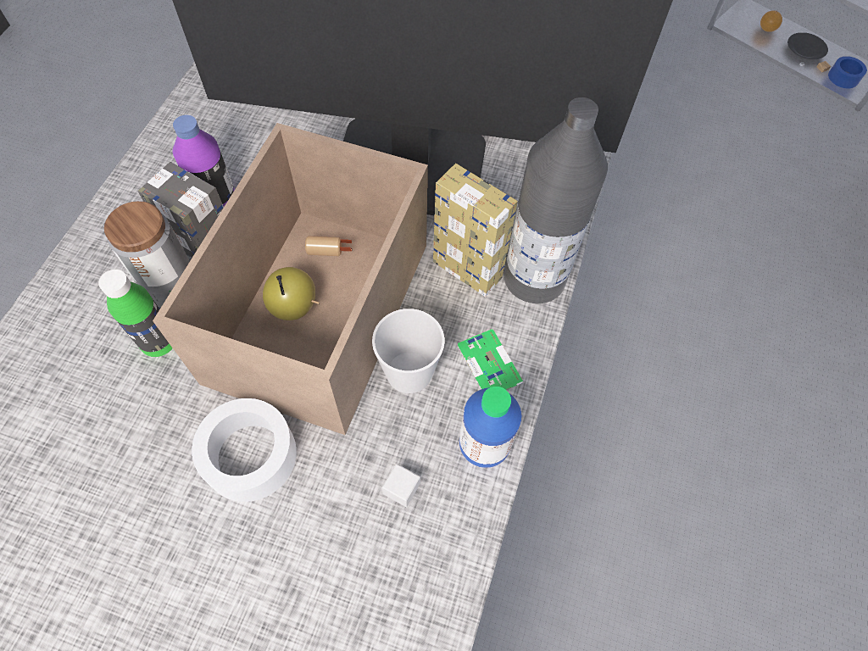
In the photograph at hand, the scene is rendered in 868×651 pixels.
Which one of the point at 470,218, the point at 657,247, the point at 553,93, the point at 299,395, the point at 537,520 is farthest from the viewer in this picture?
the point at 657,247

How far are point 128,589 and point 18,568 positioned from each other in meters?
0.128

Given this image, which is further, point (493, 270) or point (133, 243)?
point (493, 270)

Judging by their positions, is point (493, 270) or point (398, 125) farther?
point (398, 125)

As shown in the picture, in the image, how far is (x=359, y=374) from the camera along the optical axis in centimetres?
79.4

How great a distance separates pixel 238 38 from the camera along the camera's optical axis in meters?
0.852

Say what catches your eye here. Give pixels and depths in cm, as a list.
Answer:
- bottle (134, 312): 77.2 cm
- cube (401, 485): 75.9 cm

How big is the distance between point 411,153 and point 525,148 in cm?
18.5

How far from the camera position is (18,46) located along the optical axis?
2335 millimetres

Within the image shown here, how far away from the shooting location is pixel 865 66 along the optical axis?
2.282 meters

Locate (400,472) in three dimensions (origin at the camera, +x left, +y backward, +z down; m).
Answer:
(0.039, -0.766, 0.169)

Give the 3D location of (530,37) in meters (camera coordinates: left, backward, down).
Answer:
(-0.113, -0.784, -0.339)

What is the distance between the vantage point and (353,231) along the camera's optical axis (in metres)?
0.961

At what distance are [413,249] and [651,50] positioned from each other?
14.57 inches

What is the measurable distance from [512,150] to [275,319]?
1.496ft

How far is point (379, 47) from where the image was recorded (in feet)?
2.725

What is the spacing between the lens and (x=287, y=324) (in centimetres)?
88.7

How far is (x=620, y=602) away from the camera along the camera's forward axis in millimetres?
1515
